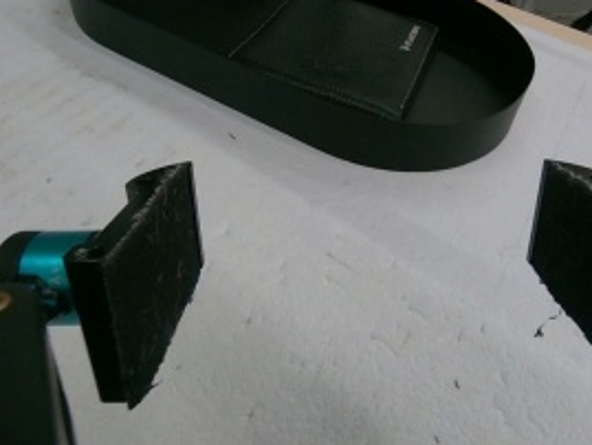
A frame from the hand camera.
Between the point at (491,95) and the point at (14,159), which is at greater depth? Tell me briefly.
The point at (491,95) sits farther back.
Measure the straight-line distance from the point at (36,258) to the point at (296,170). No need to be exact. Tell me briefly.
15cm
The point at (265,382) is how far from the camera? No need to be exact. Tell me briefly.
Around 16cm.
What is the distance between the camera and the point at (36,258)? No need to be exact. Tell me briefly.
That's 9cm.
